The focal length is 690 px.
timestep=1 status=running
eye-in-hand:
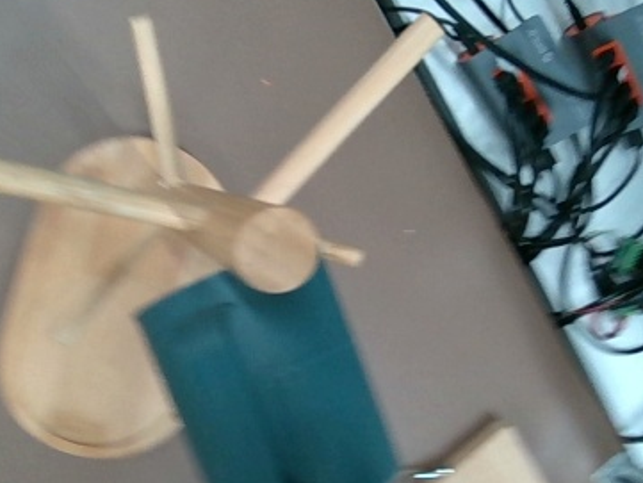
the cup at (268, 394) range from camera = 230mm
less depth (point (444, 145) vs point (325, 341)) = point (325, 341)
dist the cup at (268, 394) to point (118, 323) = 250mm
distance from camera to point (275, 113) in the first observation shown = 484mm
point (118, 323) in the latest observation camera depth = 452mm
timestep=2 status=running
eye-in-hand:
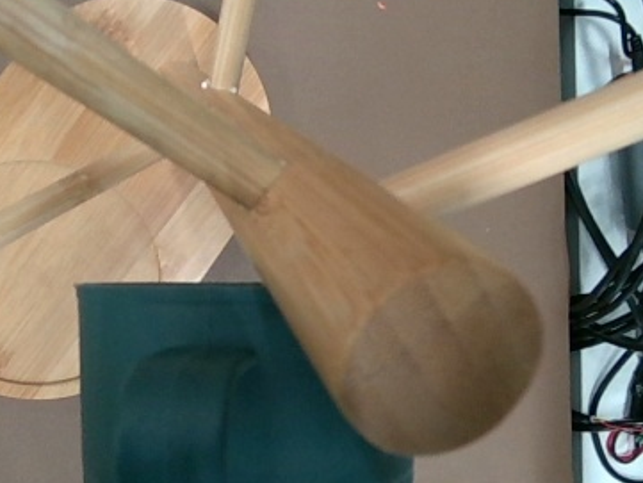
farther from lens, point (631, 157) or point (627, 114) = point (631, 157)
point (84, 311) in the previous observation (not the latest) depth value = 443mm
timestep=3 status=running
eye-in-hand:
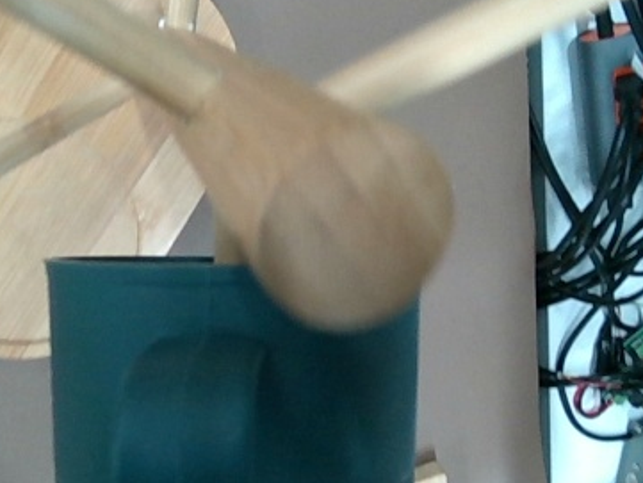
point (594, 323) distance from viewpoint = 509mm
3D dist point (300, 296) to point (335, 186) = 14mm
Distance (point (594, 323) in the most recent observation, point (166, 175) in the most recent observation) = 331mm
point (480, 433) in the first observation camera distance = 579mm
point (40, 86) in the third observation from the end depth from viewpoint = 426mm
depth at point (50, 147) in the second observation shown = 318mm
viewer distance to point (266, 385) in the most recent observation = 109mm
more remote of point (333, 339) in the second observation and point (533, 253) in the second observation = point (533, 253) in the second observation
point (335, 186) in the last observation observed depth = 79mm
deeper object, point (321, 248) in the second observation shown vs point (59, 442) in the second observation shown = point (59, 442) in the second observation shown
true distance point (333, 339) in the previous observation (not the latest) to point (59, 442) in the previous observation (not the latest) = 351mm
